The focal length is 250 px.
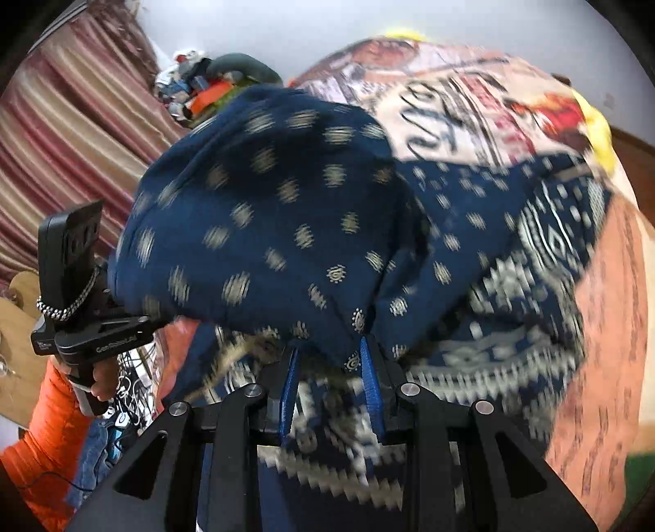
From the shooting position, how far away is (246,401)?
0.069 m

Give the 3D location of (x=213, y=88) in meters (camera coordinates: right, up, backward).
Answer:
(-0.725, 1.172, -1.118)

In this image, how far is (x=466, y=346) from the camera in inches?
5.76

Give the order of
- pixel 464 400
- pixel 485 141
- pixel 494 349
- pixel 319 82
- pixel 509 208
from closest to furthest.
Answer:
pixel 464 400
pixel 494 349
pixel 509 208
pixel 485 141
pixel 319 82

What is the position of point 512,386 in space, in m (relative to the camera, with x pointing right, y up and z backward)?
(0.104, -0.063, -0.105)

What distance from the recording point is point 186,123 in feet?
4.340

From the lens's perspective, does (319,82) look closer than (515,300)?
No

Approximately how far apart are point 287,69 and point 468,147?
164.2 centimetres

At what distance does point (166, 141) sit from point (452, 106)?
189.3 cm

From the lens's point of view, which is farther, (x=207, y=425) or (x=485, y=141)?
(x=485, y=141)

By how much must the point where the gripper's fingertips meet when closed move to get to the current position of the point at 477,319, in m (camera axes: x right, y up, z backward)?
(0.104, 0.005, -0.026)

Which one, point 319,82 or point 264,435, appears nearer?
point 264,435

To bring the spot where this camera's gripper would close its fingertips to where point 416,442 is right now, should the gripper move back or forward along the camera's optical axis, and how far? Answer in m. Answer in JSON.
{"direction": "back", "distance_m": 0.077}

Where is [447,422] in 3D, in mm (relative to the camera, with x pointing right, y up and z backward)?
(36, -45, -62)

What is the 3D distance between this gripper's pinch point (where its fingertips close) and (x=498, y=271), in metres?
0.136

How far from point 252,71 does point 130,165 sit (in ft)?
3.405

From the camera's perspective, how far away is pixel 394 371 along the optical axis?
3.48 inches

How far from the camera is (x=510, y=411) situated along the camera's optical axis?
0.303 ft

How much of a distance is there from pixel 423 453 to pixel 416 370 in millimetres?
103

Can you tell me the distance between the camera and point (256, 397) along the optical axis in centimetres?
7.2

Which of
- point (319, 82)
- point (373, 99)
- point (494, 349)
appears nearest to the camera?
point (494, 349)

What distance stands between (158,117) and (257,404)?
2062mm

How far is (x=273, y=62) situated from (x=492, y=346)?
1.882 meters

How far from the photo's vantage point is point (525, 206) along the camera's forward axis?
166 mm

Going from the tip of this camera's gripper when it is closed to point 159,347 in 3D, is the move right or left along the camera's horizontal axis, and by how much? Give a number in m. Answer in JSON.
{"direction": "left", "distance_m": 0.360}

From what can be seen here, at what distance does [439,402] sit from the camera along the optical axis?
2.63 inches

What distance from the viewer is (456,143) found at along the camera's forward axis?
0.253m
